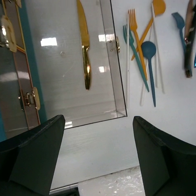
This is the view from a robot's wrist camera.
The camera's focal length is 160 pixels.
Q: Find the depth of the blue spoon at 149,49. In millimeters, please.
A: approximately 403mm
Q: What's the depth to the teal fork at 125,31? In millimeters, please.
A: approximately 400mm
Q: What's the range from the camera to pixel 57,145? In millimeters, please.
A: approximately 131mm
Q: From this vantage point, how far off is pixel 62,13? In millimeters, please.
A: approximately 374mm
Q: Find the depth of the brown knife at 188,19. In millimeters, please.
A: approximately 423mm
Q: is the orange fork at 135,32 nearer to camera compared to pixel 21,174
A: no
